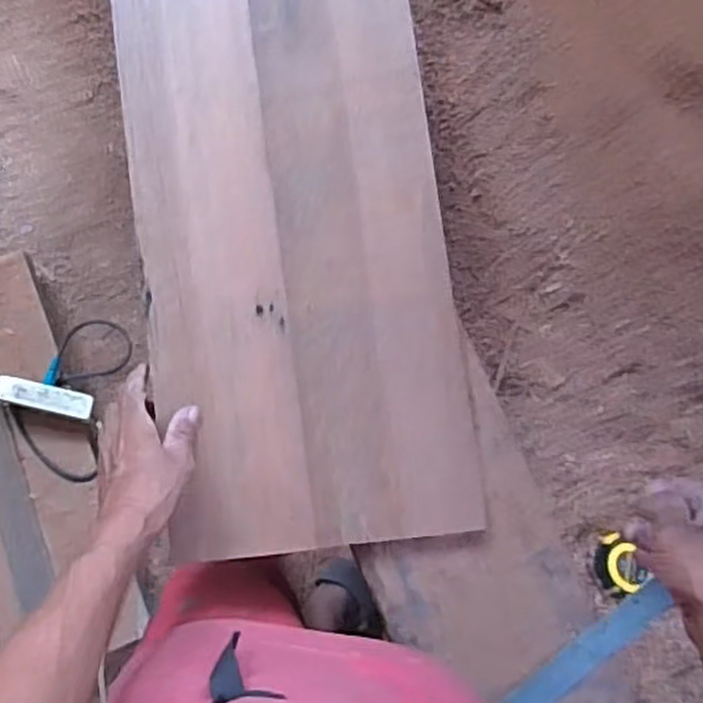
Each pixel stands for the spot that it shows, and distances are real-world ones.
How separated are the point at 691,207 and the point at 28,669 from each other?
781mm

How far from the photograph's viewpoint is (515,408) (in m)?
0.938

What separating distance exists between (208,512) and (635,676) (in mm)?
577

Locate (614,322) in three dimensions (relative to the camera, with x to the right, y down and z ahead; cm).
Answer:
(29.4, -3.9, 92.4)

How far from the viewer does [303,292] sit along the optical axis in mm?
677

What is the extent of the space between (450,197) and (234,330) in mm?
343

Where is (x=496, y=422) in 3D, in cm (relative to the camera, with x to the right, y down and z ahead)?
(12.5, 6.1, 71.7)

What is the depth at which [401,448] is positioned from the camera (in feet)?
2.262

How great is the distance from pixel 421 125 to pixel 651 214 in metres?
0.331

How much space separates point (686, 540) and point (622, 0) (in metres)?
0.565

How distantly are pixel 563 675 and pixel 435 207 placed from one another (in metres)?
0.427

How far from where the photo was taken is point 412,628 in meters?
0.709

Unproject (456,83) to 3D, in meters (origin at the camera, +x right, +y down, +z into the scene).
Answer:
(0.114, -0.308, 0.857)

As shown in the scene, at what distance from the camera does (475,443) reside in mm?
694

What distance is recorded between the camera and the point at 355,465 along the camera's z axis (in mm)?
685

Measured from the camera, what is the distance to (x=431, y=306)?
686mm

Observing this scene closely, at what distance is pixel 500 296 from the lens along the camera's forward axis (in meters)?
0.911

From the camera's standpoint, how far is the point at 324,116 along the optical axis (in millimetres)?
679
